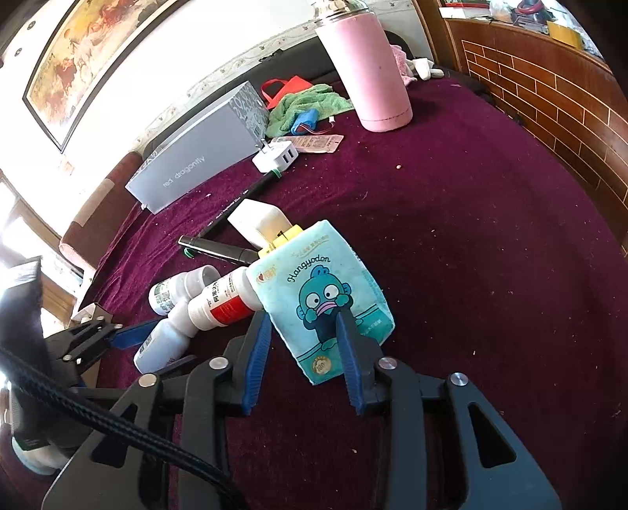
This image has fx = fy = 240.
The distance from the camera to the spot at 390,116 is 9 inches.
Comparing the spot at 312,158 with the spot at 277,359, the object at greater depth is the spot at 312,158.
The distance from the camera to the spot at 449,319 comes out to 5 inches.
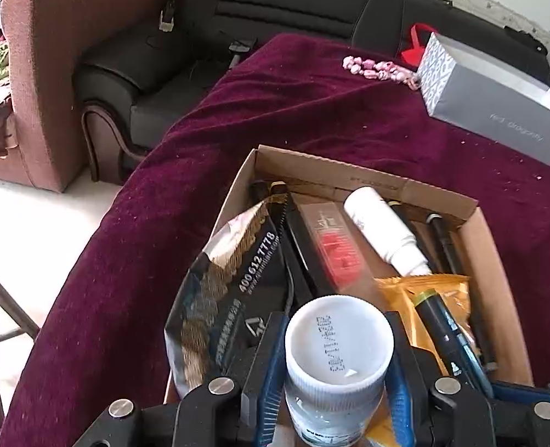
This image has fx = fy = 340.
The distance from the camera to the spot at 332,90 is 17 inches.
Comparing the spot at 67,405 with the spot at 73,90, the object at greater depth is the spot at 73,90.
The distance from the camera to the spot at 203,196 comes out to 10 inches.
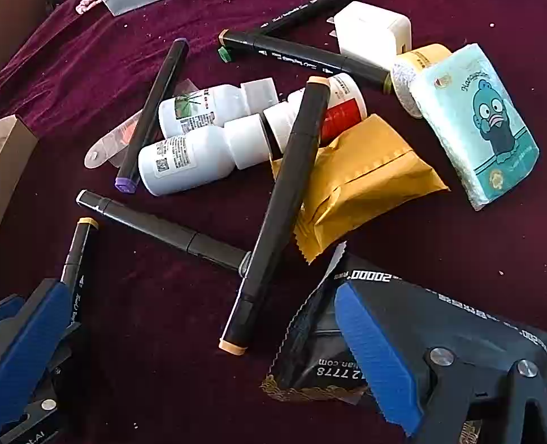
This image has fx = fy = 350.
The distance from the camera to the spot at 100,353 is 7 inches.
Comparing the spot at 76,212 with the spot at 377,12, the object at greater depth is the spot at 76,212.
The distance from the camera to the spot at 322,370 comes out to 5 inches.
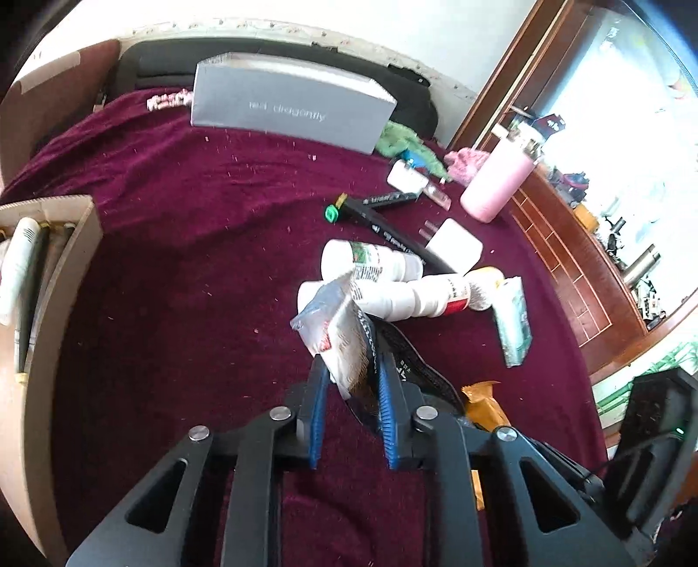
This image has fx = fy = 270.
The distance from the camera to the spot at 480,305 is 9 inches.
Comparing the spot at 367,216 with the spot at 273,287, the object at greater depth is the spot at 367,216.
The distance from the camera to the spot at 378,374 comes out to 4 inches.
